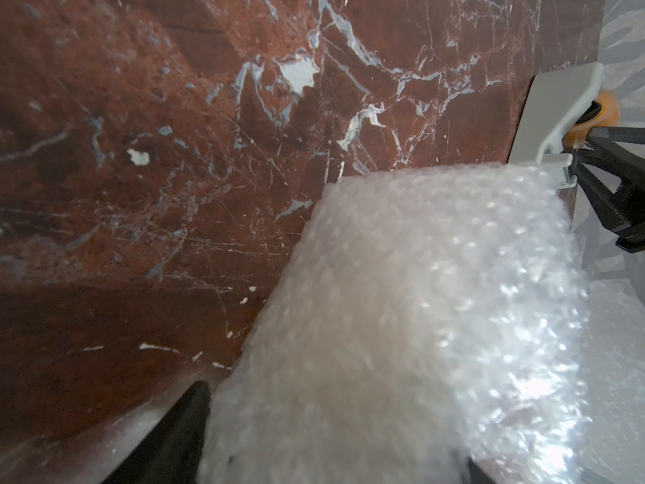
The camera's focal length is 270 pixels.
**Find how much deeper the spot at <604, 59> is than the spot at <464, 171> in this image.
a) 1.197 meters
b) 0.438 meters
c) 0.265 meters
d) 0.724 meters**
b)

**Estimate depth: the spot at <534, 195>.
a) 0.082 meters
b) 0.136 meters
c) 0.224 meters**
a)

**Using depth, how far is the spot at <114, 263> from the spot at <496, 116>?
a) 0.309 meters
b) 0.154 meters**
a)

